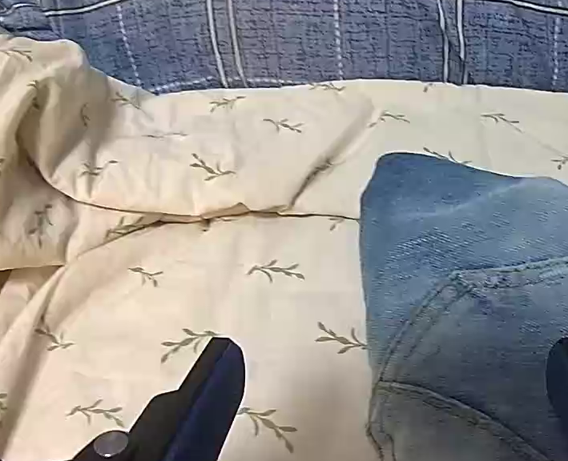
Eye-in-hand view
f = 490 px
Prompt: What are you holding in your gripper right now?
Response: I'm not holding anything; my gripper is open and empty.

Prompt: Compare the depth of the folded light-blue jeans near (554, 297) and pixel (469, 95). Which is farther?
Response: pixel (469, 95)

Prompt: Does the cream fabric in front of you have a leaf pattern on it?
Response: Yes, it does.

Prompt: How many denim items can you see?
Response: I can see one denim item.

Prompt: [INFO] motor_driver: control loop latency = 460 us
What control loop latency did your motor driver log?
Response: 460 us

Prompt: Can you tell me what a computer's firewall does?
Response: A firewall monitors network traffic and blocks connections that its rules don't allow.

